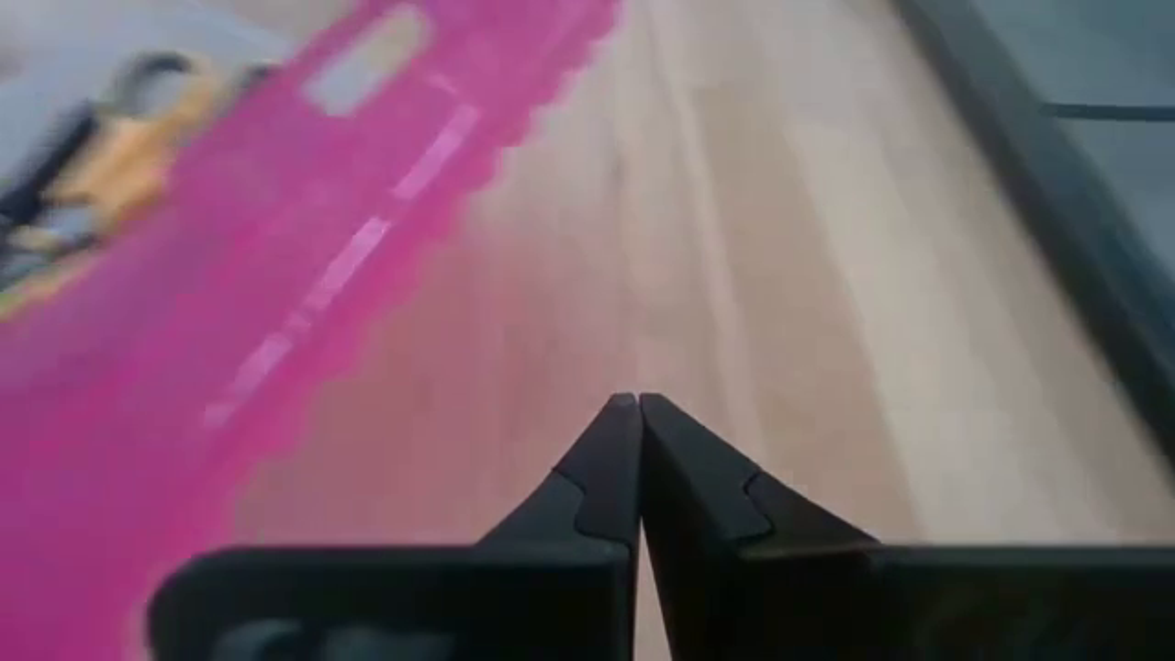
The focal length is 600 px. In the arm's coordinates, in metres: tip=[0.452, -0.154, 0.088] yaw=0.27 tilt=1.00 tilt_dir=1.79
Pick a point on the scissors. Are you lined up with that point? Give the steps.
Scissors: pixel (79, 223)
Going straight down, the gripper lands at: (592, 563)
Offset right in the image ≈ -0.206 m
Offset up in the image ≈ 0.121 m
Image right, in the arm's axes = (cos(yaw), sin(yaw)) = (cos(0.27), sin(0.27)) = (0.964, 0.267)
Image up, in the arm's axes = (-sin(yaw), cos(yaw)) = (-0.267, 0.964)
Move = offset right × image right + offset up × image up = -0.206 × (0.964, 0.267) + 0.121 × (-0.267, 0.964) = (-0.231, 0.062) m
New position = tip + move = (0.452, -0.154) + (-0.231, 0.062) = (0.221, -0.092) m
Length of the move = √((-0.231)² + 0.062²) = 0.239 m
Lined up (within 0.02 m)? 0.239 ≥ 0.02, so no
